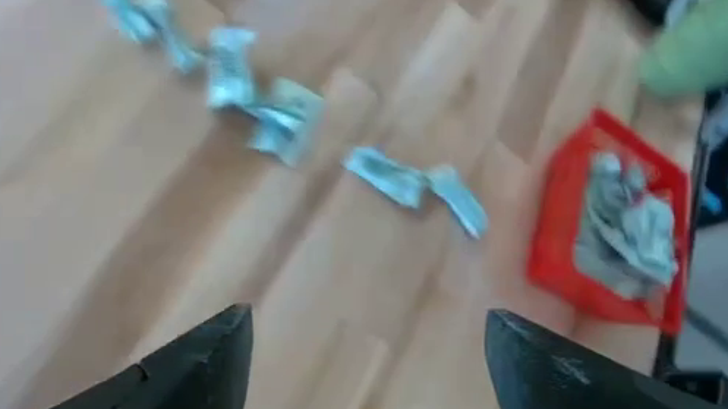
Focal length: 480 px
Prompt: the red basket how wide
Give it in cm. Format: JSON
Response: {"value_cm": 11.8}

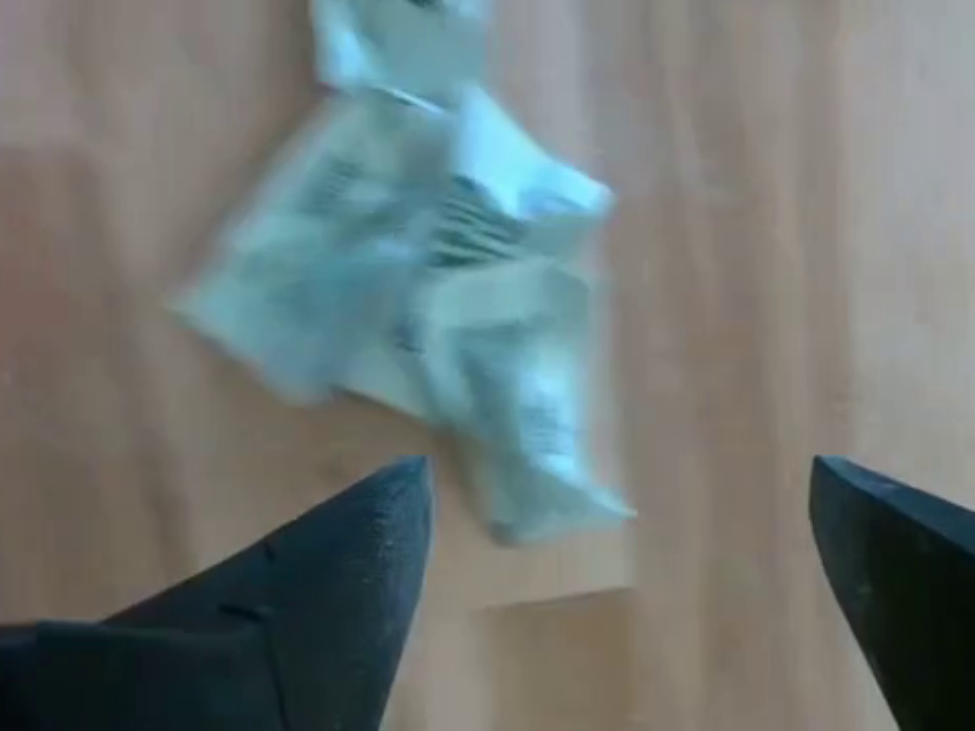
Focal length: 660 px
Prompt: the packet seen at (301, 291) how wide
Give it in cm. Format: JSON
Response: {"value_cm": 3.3}

